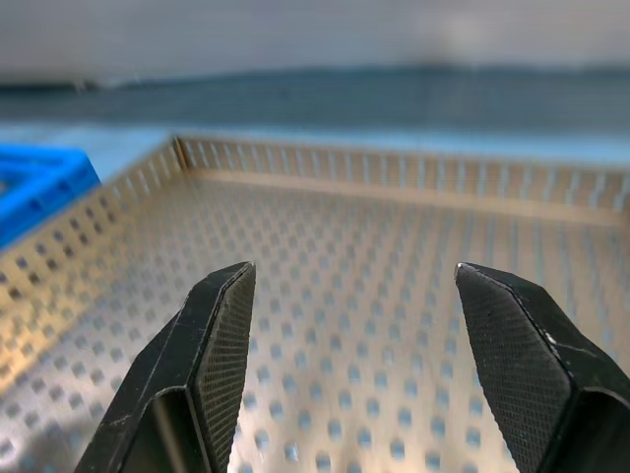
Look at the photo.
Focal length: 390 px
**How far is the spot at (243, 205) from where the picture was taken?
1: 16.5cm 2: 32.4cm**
2

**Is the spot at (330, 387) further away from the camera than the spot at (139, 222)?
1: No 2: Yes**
1

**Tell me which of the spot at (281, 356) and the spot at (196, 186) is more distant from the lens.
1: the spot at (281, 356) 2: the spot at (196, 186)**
2

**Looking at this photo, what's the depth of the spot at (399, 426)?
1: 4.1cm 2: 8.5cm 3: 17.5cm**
3

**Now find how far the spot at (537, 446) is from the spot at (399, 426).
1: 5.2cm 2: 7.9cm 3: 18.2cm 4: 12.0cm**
4

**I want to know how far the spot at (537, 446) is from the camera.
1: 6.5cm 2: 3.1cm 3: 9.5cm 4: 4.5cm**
1

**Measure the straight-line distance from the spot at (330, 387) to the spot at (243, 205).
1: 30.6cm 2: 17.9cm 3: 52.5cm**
2

